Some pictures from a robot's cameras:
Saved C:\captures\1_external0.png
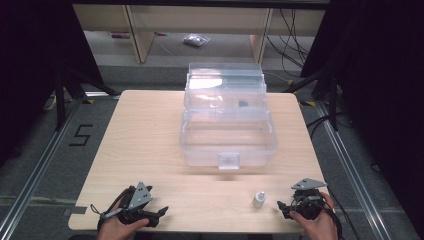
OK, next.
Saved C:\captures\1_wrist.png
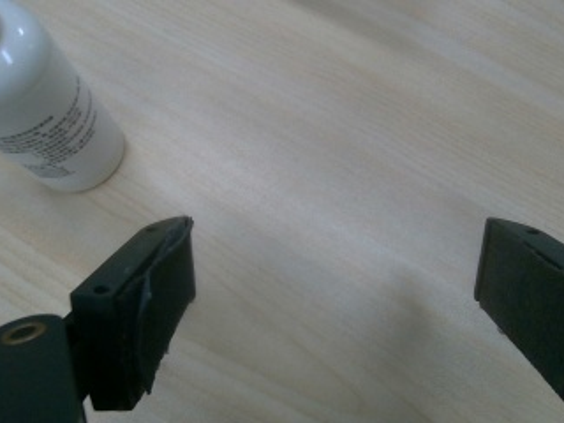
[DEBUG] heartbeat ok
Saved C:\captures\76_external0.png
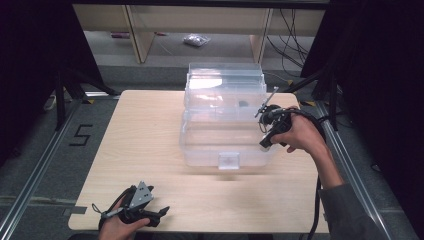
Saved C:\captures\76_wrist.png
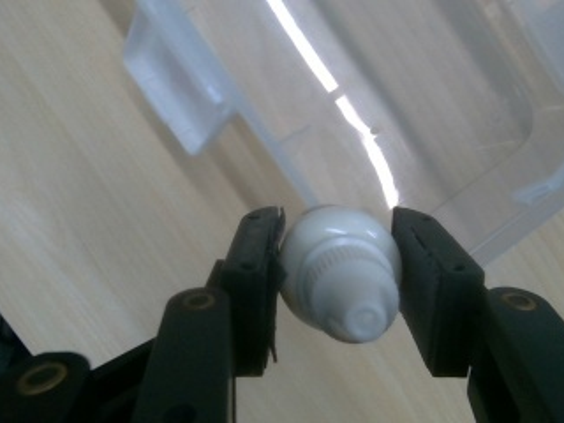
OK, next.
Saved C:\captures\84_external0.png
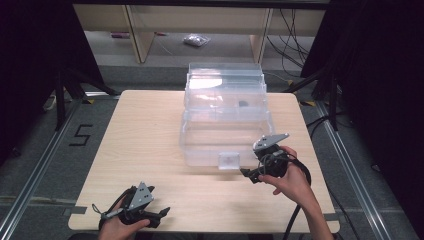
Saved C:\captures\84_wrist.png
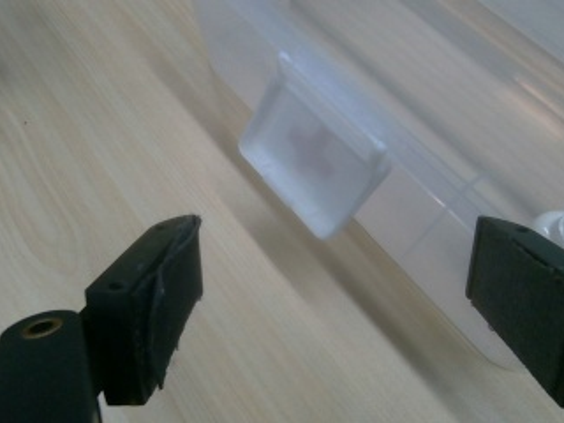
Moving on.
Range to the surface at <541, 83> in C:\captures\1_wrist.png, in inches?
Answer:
Roughly 5.6in from the viewpoint.
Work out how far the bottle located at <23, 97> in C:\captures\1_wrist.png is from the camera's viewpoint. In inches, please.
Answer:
Estimated at 3.4in.
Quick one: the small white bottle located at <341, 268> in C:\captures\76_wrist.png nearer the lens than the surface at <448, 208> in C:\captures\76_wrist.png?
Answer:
yes
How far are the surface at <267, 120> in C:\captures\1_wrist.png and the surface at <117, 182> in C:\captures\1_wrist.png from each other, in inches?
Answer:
Around 2.2in, point to point.
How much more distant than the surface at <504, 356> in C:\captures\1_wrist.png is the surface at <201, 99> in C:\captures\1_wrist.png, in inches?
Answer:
Just about 1.0in.
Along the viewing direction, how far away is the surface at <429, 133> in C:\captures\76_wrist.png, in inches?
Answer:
About 10.6in from the camera.
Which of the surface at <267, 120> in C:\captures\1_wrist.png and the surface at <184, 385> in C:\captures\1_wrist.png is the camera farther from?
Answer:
The surface at <267, 120> in C:\captures\1_wrist.png is farther.
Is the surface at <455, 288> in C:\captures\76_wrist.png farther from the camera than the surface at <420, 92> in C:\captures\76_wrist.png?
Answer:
no
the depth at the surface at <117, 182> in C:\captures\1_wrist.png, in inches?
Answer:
Looks like 5.1in.
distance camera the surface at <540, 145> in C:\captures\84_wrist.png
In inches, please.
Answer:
Its depth is about 9.9in.
